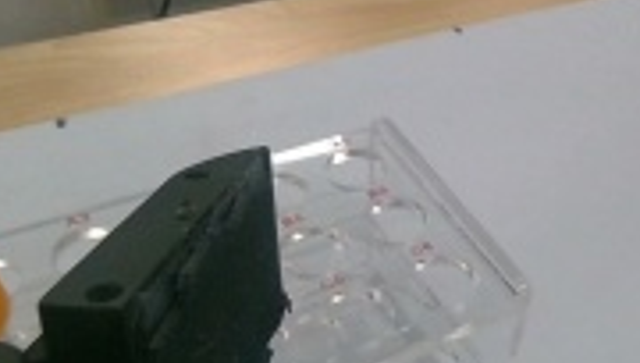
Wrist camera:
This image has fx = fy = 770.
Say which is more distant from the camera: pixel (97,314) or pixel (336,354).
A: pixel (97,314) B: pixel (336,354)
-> B
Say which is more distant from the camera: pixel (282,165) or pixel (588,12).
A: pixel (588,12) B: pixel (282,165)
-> A
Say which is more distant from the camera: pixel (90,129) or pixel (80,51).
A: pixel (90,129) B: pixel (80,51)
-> B
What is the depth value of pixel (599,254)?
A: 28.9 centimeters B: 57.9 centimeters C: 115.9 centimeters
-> A
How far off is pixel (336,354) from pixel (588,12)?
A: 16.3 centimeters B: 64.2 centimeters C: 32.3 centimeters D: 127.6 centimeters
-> C
